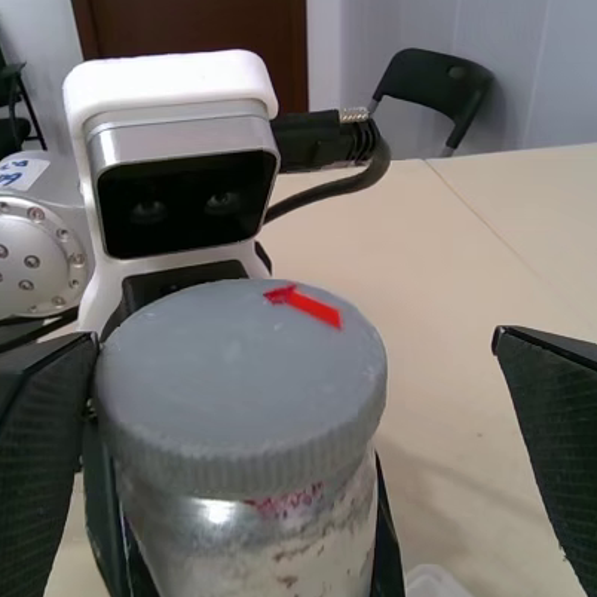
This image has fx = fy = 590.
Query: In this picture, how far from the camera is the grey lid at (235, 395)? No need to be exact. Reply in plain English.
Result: The distance from the camera to the grey lid at (235, 395) is 9 centimeters.
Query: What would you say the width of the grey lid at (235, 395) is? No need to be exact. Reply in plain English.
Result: Width-wise, the grey lid at (235, 395) comes in at 4 centimeters.
